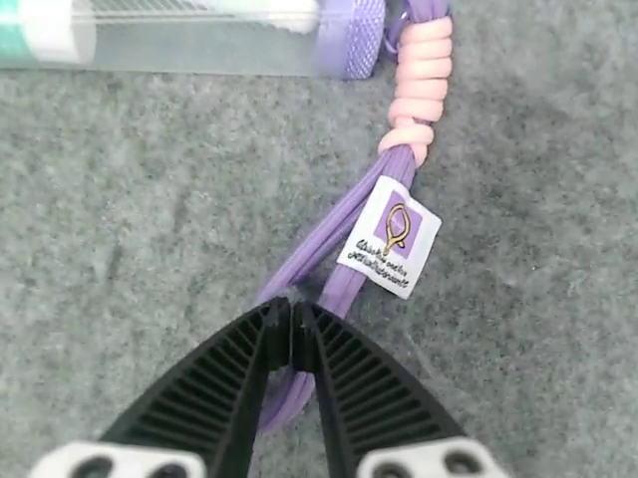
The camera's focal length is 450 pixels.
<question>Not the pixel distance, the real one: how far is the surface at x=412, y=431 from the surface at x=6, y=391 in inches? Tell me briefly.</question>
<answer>I get 4.5 inches.</answer>
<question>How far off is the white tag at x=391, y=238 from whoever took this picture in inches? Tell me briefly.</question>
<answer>Approximately 5.4 inches.</answer>
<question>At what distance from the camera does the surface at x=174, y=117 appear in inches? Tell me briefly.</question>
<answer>Roughly 5.5 inches.</answer>
